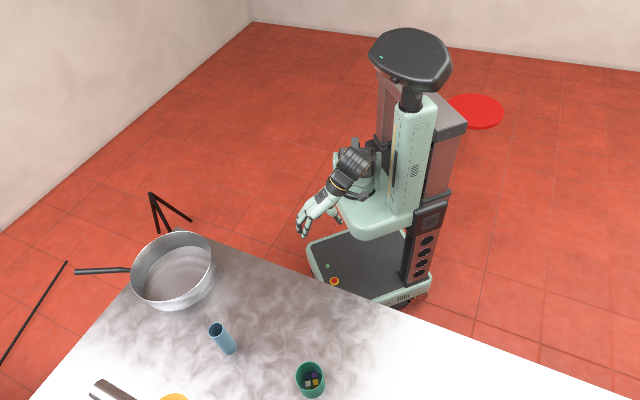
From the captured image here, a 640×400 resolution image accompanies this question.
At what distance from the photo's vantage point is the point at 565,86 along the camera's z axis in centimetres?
325.6

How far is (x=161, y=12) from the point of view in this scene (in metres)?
3.421

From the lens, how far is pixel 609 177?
8.362 ft

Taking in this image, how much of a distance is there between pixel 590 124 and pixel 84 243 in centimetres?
391.1

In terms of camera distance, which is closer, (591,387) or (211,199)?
(591,387)

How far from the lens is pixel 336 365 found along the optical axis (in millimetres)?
1090

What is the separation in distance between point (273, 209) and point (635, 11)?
336.6 cm

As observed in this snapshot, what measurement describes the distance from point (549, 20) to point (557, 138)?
4.136 ft

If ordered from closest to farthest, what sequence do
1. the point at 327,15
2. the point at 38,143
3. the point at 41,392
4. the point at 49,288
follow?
the point at 41,392, the point at 49,288, the point at 38,143, the point at 327,15

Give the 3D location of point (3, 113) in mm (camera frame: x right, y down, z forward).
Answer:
(-2161, -591, 2505)

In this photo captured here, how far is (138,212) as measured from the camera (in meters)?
2.705

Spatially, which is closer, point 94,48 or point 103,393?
point 103,393

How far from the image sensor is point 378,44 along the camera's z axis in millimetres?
955

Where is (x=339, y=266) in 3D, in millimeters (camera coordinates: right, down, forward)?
(105, 358, 1976)

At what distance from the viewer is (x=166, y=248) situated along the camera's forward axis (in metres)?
1.388

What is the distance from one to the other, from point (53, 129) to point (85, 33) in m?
0.786

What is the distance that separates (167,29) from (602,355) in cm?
412.4

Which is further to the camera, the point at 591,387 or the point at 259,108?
the point at 259,108

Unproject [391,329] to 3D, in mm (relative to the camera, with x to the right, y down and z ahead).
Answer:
(223, 405, 1146)

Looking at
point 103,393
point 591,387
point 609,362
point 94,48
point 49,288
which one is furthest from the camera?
point 94,48

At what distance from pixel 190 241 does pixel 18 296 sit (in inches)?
69.24

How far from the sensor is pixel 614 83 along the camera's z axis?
10.583 ft

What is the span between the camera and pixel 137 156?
10.245 ft
